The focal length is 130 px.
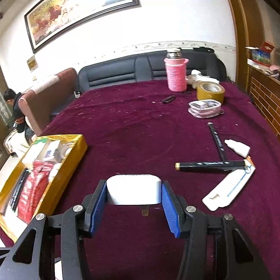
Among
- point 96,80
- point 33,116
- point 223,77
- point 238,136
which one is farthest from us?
point 96,80

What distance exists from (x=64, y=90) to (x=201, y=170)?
1.81 meters

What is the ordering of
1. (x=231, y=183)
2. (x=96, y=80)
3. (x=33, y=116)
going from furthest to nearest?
(x=96, y=80) > (x=33, y=116) > (x=231, y=183)

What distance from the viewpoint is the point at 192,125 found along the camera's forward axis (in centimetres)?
34.2

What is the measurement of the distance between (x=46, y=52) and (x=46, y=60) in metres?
0.16

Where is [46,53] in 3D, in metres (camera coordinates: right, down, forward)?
(-1.514, -1.489, 1.410)

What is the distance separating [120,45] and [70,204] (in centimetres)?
179.9

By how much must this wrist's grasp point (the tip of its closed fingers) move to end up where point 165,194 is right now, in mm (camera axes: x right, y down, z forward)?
(26, -1, -27)

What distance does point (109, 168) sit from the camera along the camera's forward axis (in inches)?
10.91

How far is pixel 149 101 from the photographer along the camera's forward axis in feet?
1.59

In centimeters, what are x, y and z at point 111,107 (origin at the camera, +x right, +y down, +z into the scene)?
(-11.2, -12.9, 50.3)

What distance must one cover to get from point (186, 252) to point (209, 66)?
5.317 feet

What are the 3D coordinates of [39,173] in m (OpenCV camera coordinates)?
(-0.237, 0.076, 0.238)

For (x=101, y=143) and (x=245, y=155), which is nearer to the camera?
(x=245, y=155)

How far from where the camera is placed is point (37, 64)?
1.53 metres

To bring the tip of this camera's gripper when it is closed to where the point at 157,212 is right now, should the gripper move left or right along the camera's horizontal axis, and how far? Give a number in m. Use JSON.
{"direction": "right", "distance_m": 0.035}

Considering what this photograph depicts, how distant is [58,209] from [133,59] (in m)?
1.55

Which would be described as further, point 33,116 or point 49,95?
point 49,95

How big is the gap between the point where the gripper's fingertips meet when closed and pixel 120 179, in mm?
24

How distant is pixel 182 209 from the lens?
0.247 feet

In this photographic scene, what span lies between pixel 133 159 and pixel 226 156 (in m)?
0.21

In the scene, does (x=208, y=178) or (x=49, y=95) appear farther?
(x=49, y=95)

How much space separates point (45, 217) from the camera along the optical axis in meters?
0.06

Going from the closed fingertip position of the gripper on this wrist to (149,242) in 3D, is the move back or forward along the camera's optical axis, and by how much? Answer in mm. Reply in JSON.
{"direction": "forward", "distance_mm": 27}

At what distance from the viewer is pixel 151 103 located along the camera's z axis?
18.46 inches

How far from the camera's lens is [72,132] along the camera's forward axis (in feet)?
1.38

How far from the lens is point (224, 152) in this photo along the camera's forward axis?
240 mm
